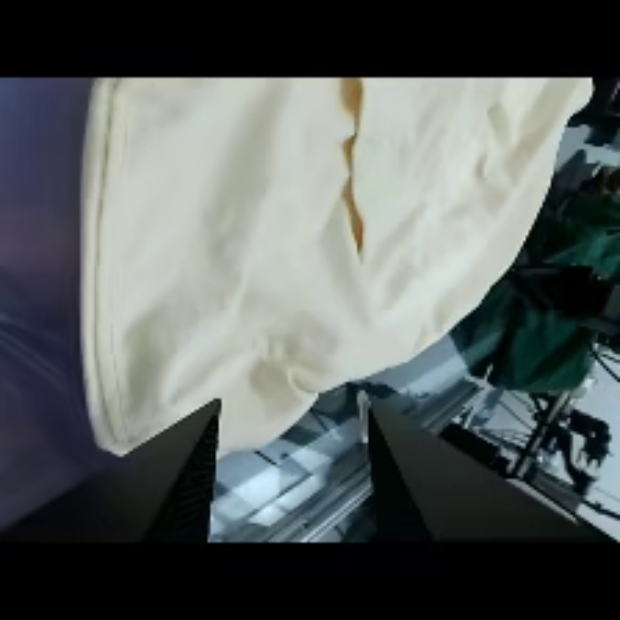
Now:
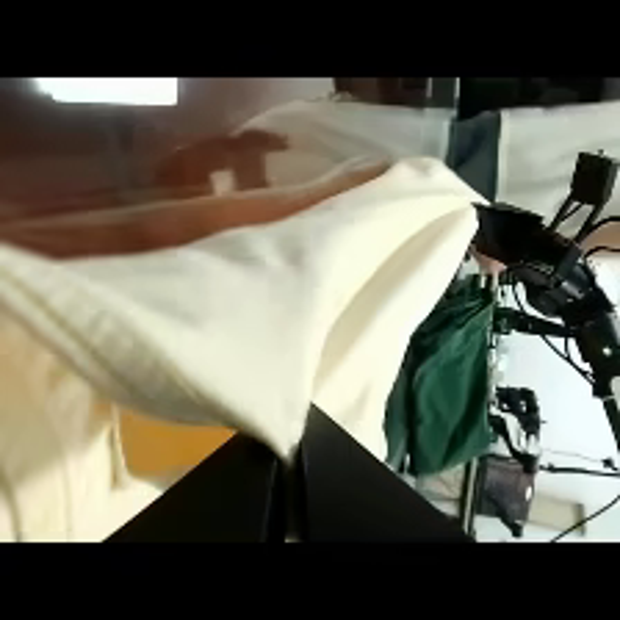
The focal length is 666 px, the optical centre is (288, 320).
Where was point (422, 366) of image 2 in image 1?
[546, 259]
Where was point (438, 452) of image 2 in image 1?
[525, 367]
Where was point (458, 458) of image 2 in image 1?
[543, 381]
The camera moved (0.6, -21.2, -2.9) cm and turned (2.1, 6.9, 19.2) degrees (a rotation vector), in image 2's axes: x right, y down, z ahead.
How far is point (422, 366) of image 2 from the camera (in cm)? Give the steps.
In image 1: (546, 259)
Lens distortion: small
With the camera's turn undone = (546, 259) rotated by (-2.1, -6.9, -19.2) degrees = (429, 220)
Parallax in y = 220 − 366 = -146 px
Pixels from centre = 220 − 320 = -100 px
Depth = (focal length × move down − pixels from centre × move ahead) / parallax = (666 × (-21.2) − (-100) × (-2.9)) / (-146) = (-14119.2 − 290) / (-146) = -14409.2 / (-146) = 98.7 cm
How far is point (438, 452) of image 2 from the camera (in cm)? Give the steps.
In image 1: (525, 367)
Lens distortion: small
With the camera's turn undone = (525, 367) rotated by (-2.1, -6.9, -19.2) degrees = (446, 324)
Parallax in y = 324 − 452 = -128 px
Pixels from centre = 324 − 320 = 4 px
Depth = (focal length × move down − pixels from centre × move ahead) / parallax = (666 × (-21.2) − 4 × (-2.9)) / (-128) = (-14119.2 − (-11.6)) / (-128) = -14107.6 / (-128) = 110.2 cm
